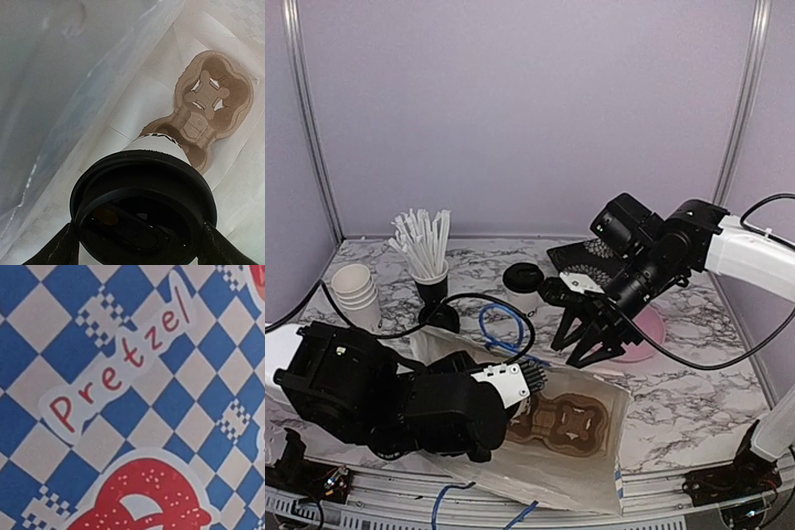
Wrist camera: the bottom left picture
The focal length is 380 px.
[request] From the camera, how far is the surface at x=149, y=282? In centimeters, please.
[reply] About 10.7 cm
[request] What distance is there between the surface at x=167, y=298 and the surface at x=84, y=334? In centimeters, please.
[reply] About 2.9 cm
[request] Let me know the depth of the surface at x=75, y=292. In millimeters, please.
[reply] About 95 mm
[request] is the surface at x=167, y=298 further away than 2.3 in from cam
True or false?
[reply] True
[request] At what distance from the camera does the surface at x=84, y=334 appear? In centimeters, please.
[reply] About 9.9 cm
